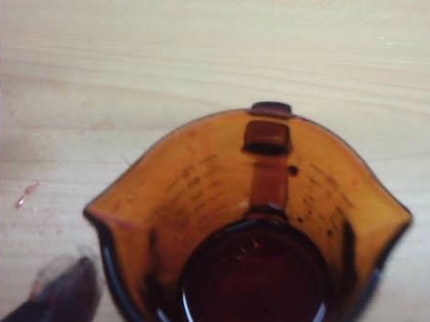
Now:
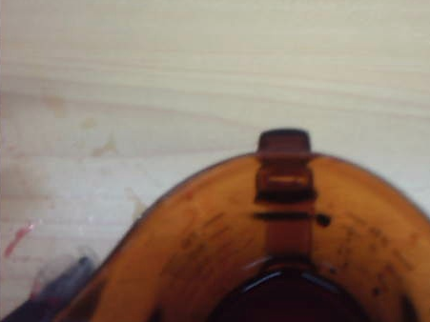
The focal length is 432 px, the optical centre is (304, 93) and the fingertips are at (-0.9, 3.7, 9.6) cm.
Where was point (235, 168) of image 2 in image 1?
[231, 117]
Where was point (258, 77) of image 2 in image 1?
[239, 68]
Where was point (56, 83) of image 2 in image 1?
[60, 68]
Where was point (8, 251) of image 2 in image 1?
[18, 204]
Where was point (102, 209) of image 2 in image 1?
[100, 171]
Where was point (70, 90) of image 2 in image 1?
[72, 75]
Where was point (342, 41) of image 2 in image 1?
[313, 40]
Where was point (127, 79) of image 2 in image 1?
[123, 66]
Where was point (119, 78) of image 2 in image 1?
[116, 66]
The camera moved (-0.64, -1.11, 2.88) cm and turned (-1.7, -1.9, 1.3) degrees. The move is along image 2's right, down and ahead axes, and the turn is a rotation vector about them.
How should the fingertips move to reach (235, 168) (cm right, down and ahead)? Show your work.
Same point in image 1: (231, 117)
Lens distortion: small
With the camera's turn undone = (231, 117) rotated by (1.7, 1.9, -1.3) degrees = (246, 106)
Disparity in y = 106 − 168 = -62 px
Pixels from centre = 106 − 93 = 13 px
Depth = (focal length × move down − pixels from centre × move ahead) / disparity = (432 × (-1.11) − 13 × 2.88) / (-62) = (-479.52 − 37.44) / (-62) = -516.96 / (-62) = 8.3 cm
Right of the camera = (x − centre x) × depth / focal length = (235 − 304) × 8.3 / 432 = -1.3 cm
Down from the camera = (y − centre y) × depth / focal length = (168 − 93) × 8.3 / 432 = 1.4 cm
From the fingertips = (right, down, depth) − fingertips = (-1.3, 1.4, 8.3) − (-0.9, 3.7, 9.6) = (-0.4, -2.3, -1.3) cm
If I closed now, would that point be between the fingertips? no
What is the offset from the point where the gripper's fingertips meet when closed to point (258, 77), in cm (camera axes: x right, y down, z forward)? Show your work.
Same point in image 1: (239, 68)
Lens distortion: small
With the camera's turn undone = (239, 68) rotated by (1.7, 1.9, -1.3) degrees = (253, 57)
Disparity in y = 57 − 77 = -20 px
Pixels from centre = 57 − 93 = -36 px
Depth = (focal length × move down − pixels from centre × move ahead) / disparity = (432 × (-1.11) − (-36) × 2.88) / (-20) = (-479.52 − (-103.68)) / (-20) = -375.84 / (-20) = 18.8 cm
Right of the camera = (x − centre x) × depth / focal length = (258 − 304) × 18.8 / 432 = -2.0 cm
Down from the camera = (y − centre y) × depth / focal length = (77 − 93) × 18.8 / 432 = -0.7 cm
From the fingertips = (right, down, depth) − fingertips = (-2.0, -0.7, 18.8) − (-0.9, 3.7, 9.6) = (-1.1, -4.4, 9.2) cm
If I closed now, would that point be between the fingertips? no
